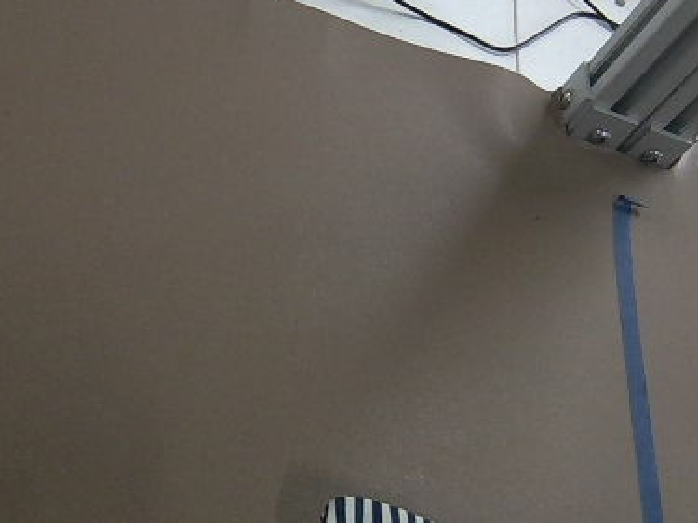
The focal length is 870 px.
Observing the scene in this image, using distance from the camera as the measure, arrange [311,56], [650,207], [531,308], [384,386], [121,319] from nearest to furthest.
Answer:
[121,319]
[384,386]
[531,308]
[311,56]
[650,207]

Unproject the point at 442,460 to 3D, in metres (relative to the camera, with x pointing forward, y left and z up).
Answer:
(0.320, -0.035, -0.074)

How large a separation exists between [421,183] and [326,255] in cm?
6.6

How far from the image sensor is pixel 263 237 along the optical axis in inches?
13.50

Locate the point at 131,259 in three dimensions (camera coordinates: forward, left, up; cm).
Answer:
(31.7, 7.9, 0.1)

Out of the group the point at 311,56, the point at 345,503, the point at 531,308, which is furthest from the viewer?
the point at 311,56

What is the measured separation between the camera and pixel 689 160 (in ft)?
1.53

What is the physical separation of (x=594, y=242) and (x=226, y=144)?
179 millimetres

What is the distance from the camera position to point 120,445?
0.28m

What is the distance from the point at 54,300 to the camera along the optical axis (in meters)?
0.30

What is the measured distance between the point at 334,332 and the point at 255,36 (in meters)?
0.15

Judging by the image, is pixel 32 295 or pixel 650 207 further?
pixel 650 207

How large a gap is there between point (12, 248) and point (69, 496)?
3.54 inches

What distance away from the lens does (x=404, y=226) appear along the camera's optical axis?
1.222ft

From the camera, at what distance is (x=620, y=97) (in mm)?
415

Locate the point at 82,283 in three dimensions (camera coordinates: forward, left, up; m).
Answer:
(0.305, 0.093, -0.008)

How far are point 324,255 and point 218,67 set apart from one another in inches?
3.91

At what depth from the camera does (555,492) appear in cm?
33.1

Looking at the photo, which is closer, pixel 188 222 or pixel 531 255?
pixel 188 222

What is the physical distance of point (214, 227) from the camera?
0.34 m

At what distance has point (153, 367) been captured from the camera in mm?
298

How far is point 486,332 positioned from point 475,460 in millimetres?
58

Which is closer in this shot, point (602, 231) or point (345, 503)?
point (345, 503)
